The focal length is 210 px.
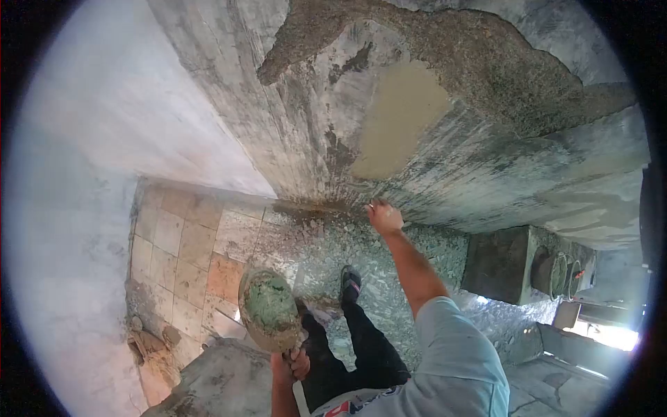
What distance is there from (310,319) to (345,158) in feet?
3.358

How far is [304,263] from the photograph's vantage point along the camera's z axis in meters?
1.269

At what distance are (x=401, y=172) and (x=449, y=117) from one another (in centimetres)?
29.5

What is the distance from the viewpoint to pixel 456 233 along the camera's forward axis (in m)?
1.271

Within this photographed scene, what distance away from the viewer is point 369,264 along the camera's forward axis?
1263 mm

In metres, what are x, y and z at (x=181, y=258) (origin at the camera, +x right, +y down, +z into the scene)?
(-1.083, 0.303, 1.240)

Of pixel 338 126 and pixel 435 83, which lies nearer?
pixel 435 83

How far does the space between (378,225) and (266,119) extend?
42.6 centimetres

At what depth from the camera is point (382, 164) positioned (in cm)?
56.1

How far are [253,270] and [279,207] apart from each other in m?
0.935

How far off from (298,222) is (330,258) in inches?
11.44

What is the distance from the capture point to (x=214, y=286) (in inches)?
48.94

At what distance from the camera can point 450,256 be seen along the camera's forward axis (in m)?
1.241

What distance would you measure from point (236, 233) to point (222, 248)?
0.148 meters

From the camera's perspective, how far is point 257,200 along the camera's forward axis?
124.7cm

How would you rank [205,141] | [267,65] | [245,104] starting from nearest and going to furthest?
[267,65]
[245,104]
[205,141]

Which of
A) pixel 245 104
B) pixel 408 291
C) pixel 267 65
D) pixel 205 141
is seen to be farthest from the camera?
pixel 205 141

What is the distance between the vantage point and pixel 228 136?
1.721 feet

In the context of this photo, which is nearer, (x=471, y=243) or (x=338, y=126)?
(x=338, y=126)

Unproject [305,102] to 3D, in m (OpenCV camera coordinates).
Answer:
(-0.048, -0.210, 0.349)

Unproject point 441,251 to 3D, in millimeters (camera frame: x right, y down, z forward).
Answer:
(712, 222, 1241)

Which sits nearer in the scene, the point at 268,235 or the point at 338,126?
the point at 338,126

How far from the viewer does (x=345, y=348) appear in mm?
1219
